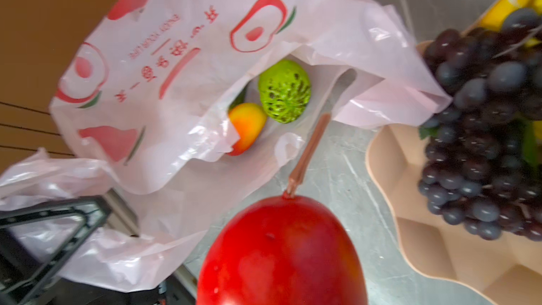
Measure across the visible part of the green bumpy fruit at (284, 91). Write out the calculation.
True span: about 6.4 cm
Edges: (262, 107), (308, 76)
Span in pixels = sqrt((308 - 262)^2 + (107 - 76)^2) = 55 px
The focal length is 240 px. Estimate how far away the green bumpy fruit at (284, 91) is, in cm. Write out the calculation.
Depth = focal length * true span / span in pixels = 240 * 6.4 / 55 = 27.9 cm
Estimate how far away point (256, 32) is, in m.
0.233
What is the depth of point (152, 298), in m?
0.402
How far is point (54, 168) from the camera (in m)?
0.159
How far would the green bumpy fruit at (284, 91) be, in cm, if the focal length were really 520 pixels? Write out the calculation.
Depth = focal length * true span / span in pixels = 520 * 6.4 / 55 = 60.5 cm
